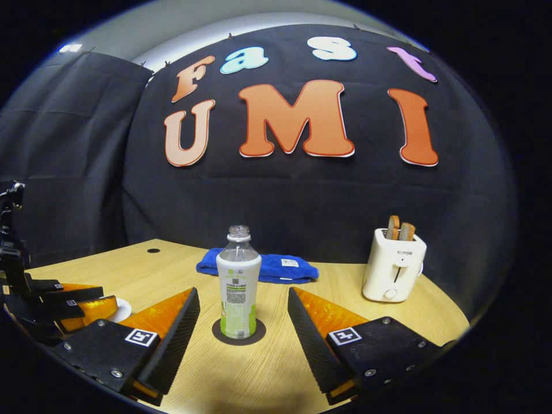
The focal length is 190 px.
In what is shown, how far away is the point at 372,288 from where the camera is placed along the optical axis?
0.341 metres

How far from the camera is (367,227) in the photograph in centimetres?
52.0

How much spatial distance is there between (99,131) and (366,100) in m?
1.301

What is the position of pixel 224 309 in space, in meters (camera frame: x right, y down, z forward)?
(-0.066, 0.164, 0.216)

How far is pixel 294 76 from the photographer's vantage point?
1.684 ft

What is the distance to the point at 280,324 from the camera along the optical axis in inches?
10.88

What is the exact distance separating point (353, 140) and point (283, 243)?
0.432m

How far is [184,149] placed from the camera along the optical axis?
668 millimetres

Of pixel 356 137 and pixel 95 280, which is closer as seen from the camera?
pixel 95 280

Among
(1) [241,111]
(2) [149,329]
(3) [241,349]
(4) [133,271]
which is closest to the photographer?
(2) [149,329]

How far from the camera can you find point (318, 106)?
0.498 m

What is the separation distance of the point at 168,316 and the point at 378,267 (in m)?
0.400

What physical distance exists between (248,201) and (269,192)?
84mm

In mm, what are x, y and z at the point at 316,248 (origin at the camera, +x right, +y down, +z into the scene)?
(136, 149, 579)

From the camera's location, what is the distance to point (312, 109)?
19.88 inches

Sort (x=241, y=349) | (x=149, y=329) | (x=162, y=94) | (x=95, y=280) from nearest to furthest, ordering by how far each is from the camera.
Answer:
(x=149, y=329)
(x=241, y=349)
(x=95, y=280)
(x=162, y=94)

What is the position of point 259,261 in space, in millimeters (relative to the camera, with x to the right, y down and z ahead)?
(-19, 78, 222)

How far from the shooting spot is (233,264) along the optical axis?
20.2cm

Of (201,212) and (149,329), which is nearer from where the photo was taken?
(149,329)

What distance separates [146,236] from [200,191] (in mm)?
456

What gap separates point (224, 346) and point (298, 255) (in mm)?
429

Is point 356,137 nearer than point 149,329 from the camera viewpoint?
No

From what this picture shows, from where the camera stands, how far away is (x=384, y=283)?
1.056 feet
